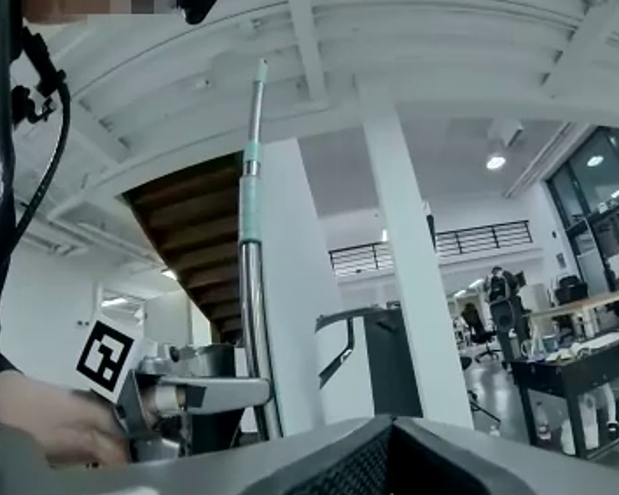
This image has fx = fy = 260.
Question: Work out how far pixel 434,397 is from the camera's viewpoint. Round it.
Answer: 3 ft

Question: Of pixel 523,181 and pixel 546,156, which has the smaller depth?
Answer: Pixel 546,156

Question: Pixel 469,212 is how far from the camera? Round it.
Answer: 20 ft

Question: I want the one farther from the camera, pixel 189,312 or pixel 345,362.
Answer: Pixel 189,312

